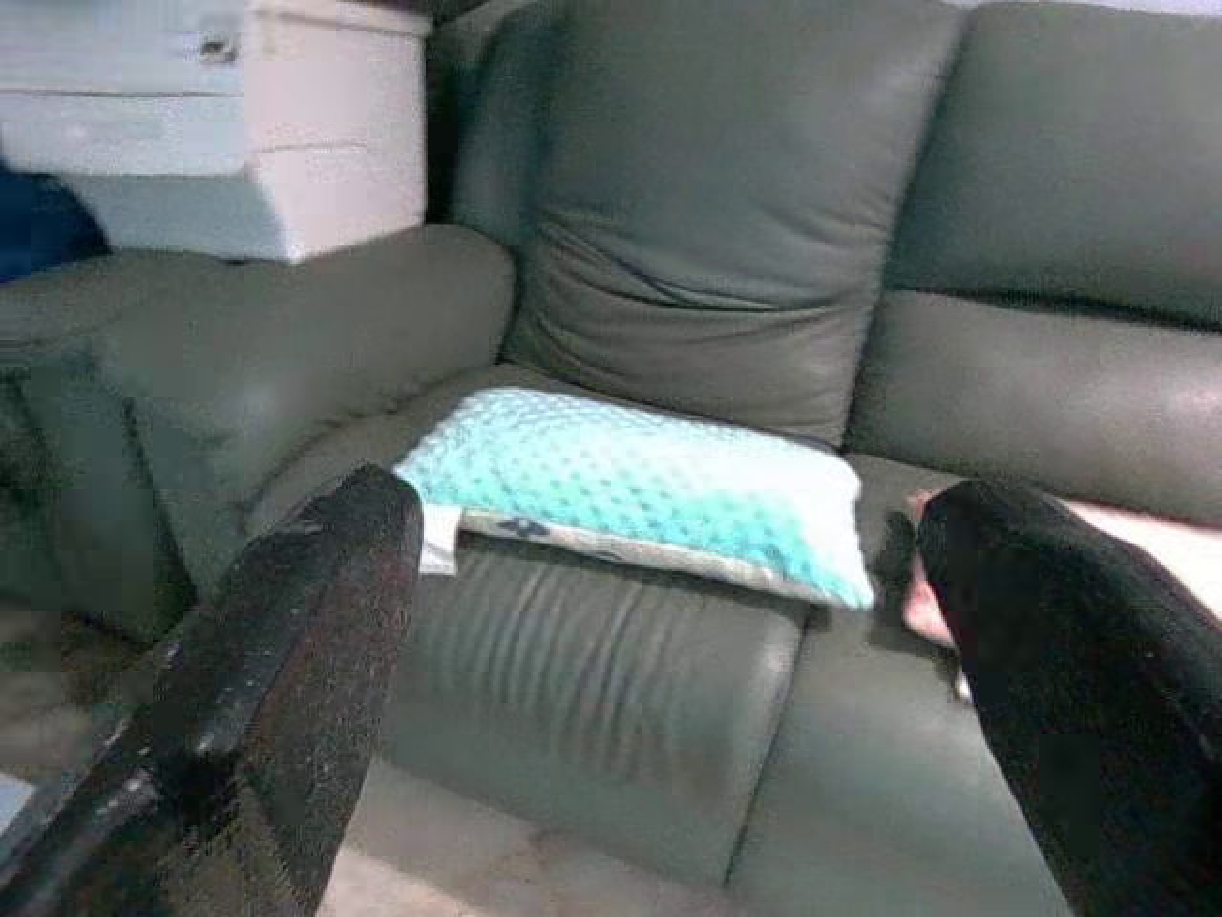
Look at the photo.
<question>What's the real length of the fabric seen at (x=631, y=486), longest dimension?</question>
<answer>Around 41.9cm, longest side.</answer>
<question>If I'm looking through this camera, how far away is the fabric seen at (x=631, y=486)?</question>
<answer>Close to 71.6cm.</answer>
